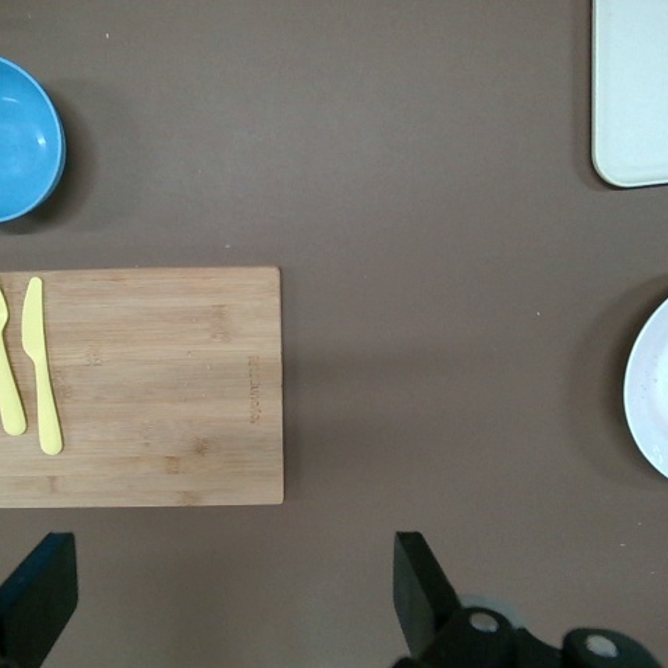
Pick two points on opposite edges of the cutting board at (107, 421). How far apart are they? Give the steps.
Physical size ≈ 24.1 cm
Opposite edges: (105, 269), (109, 507)
Size in pixels = √((109 − 105)² + (507 − 269)²) = 238 px
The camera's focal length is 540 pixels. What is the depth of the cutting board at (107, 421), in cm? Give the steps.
Depth = focal length × physical size / size in pixels = 540 × 24.1 / 238 = 54.7 cm
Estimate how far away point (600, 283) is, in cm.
52.2
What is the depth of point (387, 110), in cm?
49.3
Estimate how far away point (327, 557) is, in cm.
57.2
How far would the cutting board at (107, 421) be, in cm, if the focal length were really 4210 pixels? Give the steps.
Depth = focal length × physical size / size in pixels = 4210 × 24.1 / 238 = 426.3 cm
